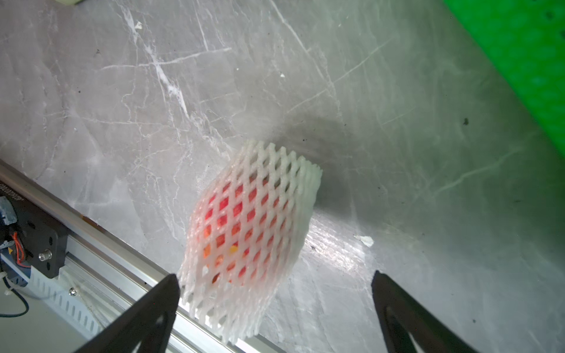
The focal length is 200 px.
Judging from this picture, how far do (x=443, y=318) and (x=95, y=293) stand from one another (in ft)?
1.158

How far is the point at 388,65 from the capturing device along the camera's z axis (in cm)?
12.8

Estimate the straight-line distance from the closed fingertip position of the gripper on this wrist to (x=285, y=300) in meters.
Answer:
0.093

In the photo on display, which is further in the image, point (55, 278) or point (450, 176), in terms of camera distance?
point (55, 278)

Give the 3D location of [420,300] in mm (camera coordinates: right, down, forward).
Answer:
(104, 86, 143)

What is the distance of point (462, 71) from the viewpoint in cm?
11.8

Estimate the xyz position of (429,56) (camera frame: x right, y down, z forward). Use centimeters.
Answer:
(9.4, -6.7, 12.1)

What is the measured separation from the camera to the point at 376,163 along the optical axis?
13.8cm

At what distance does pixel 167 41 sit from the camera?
16.8cm

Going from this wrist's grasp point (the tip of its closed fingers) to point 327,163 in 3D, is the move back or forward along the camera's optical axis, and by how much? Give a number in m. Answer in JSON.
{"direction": "forward", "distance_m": 0.052}

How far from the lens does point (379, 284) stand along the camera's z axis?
0.297 ft

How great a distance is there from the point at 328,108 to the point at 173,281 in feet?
0.437

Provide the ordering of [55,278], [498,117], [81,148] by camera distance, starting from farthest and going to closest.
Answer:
[55,278] > [81,148] > [498,117]

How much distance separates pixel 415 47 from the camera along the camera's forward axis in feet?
0.402

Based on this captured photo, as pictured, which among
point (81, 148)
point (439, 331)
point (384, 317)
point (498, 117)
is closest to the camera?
point (439, 331)

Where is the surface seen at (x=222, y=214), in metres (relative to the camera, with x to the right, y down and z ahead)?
(-0.029, 0.021, 0.107)

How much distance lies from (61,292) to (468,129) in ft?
1.481

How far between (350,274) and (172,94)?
203 millimetres

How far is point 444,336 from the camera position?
0.060 metres

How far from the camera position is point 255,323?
0.119 m

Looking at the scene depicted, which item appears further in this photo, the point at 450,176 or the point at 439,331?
the point at 450,176

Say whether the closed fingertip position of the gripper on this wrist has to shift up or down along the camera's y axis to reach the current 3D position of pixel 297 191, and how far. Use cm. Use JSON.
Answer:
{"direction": "up", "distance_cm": 4.0}

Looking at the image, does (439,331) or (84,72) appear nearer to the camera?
(439,331)

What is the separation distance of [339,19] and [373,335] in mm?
219

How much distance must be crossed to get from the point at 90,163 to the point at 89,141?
0.071 ft

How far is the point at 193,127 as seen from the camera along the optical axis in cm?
17.3

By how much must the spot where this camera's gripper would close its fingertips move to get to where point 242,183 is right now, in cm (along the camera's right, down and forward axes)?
(-2.0, -4.5, 1.6)
